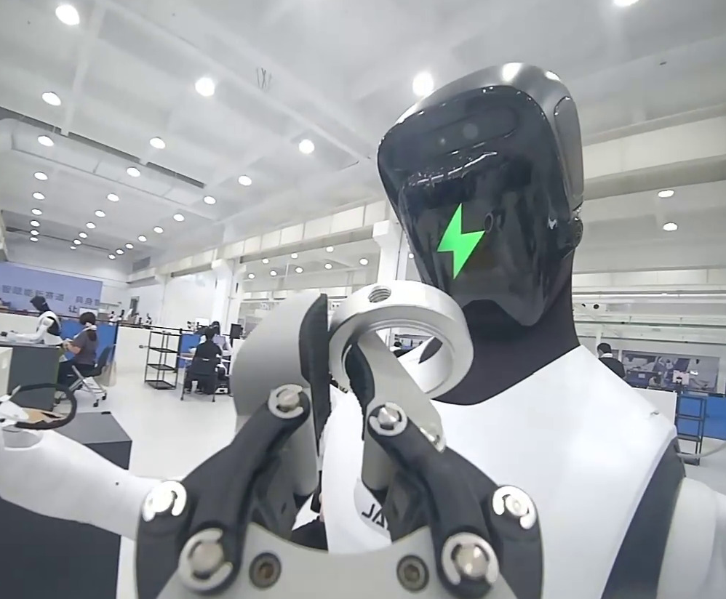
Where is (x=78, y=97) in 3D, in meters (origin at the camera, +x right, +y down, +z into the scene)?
(-4.124, -2.977, 4.774)

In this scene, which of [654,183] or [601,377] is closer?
[601,377]

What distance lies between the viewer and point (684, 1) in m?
3.20

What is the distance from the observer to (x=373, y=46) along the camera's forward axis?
4.04m

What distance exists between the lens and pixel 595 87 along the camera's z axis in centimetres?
420.3

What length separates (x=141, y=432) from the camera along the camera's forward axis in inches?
127.69

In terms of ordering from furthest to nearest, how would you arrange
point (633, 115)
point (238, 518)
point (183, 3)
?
point (633, 115), point (183, 3), point (238, 518)

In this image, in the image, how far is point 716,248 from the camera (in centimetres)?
559.3

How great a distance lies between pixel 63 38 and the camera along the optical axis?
12.888 feet

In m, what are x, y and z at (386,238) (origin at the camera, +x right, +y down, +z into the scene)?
(0.431, -1.110, 6.568)

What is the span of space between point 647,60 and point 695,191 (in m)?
2.42

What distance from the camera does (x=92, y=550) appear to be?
0.87 metres

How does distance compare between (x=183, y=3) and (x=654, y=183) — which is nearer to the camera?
(x=183, y=3)

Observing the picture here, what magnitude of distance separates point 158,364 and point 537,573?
6.42m

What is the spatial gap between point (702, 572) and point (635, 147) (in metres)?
6.07

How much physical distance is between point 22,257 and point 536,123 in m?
9.21

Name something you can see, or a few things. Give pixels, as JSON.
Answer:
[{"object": "silver metal ring", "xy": [394, 334]}]

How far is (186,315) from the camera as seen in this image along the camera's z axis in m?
6.81
